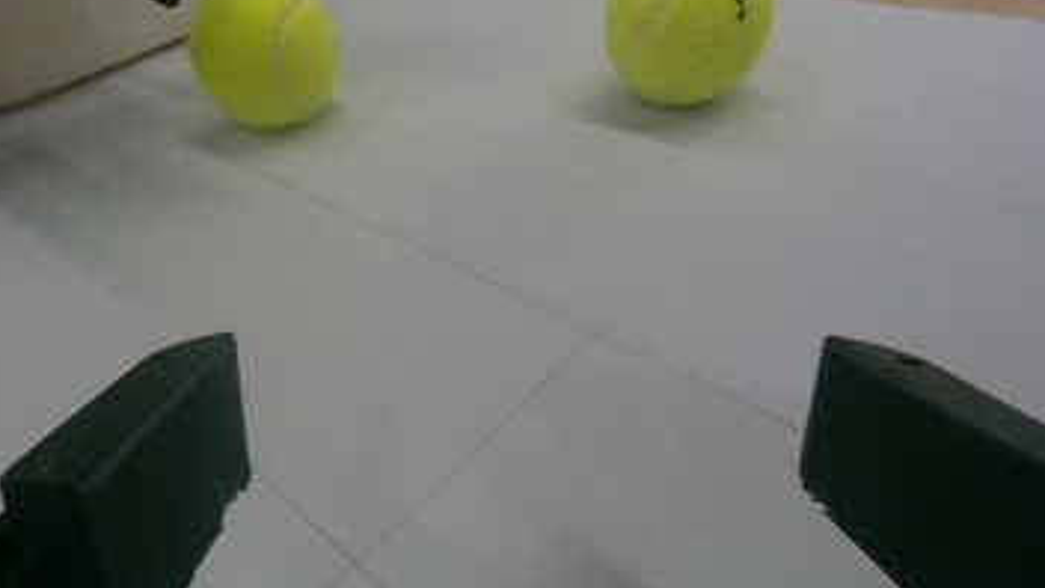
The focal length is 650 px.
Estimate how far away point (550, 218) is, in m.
0.235
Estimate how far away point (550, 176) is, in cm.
25.5
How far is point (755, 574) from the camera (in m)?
0.132
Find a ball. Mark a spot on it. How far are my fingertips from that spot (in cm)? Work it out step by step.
Where the fingertips would meet: at (513, 369), depth ≈ 11.2 cm
Ball: at (265, 54), depth ≈ 27.2 cm
Ahead = object depth − fingertip depth = 27.2 − 11.2 = 16.0 cm
Right of the fingertips ≈ -9.2 cm
Down from the fingertips ≈ -12.4 cm
Straight-line distance = √(ahead² + right² + down²) = √(16.0² + (-9.2)² + (-12.4)²) = 22.2 cm
